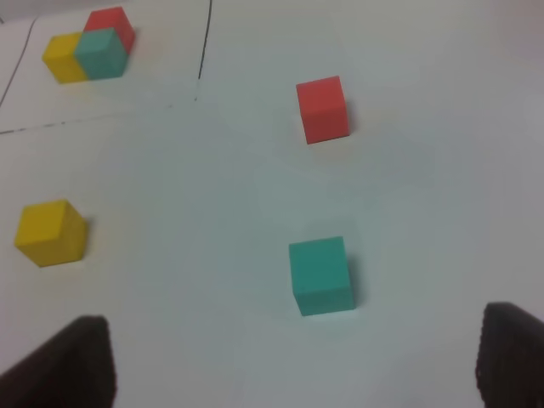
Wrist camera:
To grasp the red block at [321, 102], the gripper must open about 1.6 inches.
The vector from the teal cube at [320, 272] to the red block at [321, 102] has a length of 6.7 inches.
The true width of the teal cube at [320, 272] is 1.5 inches.
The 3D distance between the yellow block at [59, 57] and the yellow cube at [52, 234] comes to 10.0 inches.
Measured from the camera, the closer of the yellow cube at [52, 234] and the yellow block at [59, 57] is the yellow cube.
